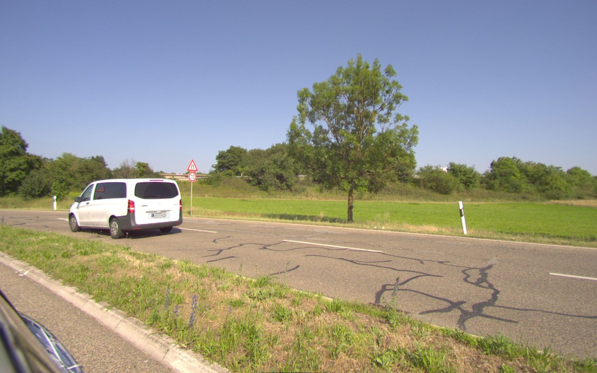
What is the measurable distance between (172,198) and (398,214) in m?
20.7

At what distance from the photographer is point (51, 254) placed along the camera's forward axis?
6.25 m

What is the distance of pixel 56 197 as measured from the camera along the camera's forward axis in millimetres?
31218

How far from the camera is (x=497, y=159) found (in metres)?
72.7

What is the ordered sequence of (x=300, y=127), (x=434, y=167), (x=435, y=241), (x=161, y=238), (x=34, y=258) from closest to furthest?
(x=34, y=258)
(x=435, y=241)
(x=161, y=238)
(x=300, y=127)
(x=434, y=167)

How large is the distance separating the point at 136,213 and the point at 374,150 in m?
9.36

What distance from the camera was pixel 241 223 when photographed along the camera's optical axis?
13.7 m

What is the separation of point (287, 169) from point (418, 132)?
47221 millimetres

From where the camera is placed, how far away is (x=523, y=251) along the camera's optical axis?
6970 millimetres

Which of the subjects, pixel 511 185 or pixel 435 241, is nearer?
pixel 435 241

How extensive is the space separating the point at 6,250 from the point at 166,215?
3532 millimetres

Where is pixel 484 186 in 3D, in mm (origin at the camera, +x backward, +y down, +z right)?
(-66215, 211, 40622)

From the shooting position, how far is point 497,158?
2886 inches

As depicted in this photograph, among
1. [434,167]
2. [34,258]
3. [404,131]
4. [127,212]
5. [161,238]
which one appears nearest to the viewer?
[34,258]

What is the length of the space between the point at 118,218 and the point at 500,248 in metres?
10.3

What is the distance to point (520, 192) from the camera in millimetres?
65915

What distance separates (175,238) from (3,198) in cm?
4022

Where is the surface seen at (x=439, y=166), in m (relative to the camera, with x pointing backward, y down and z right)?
(-63.91, -3.89, 29.99)

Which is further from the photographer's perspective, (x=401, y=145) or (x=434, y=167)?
(x=434, y=167)

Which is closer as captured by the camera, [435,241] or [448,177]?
[435,241]

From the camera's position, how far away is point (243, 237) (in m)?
9.68

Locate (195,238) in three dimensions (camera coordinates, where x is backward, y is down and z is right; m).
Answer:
(-9.45, 1.58, -3.00)

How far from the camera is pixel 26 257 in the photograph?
6.26m
